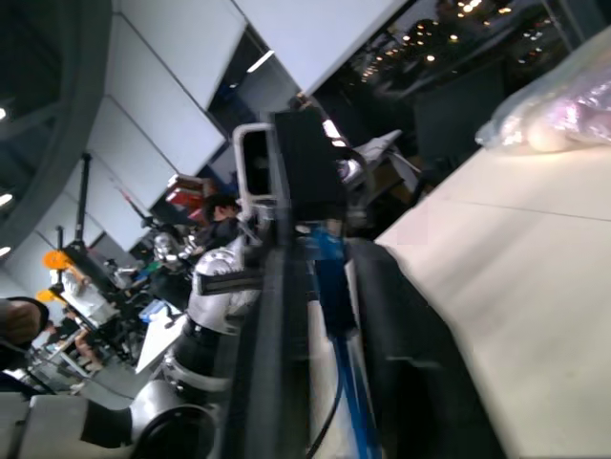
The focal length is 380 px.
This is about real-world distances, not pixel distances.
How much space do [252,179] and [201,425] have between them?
200 millimetres

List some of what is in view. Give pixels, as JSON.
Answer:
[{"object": "cable", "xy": [332, 286]}]

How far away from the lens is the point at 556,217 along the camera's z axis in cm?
39.3

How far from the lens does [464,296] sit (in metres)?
0.395

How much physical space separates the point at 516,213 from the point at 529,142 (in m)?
0.140

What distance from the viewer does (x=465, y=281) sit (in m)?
0.415

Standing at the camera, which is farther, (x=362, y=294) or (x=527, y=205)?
(x=527, y=205)

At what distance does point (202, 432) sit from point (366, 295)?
279mm

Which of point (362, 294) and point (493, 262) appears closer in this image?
point (362, 294)

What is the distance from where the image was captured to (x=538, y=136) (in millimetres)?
498

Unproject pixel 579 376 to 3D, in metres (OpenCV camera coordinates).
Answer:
(0.182, 0.096, 0.243)

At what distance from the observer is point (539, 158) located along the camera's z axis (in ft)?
1.711

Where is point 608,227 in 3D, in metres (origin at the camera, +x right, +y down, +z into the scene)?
(0.273, -0.002, 0.329)

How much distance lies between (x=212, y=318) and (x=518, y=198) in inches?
15.89

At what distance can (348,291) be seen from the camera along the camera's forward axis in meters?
0.094

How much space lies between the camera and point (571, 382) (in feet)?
0.798

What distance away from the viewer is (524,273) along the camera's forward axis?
358 millimetres

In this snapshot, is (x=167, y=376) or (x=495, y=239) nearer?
(x=167, y=376)
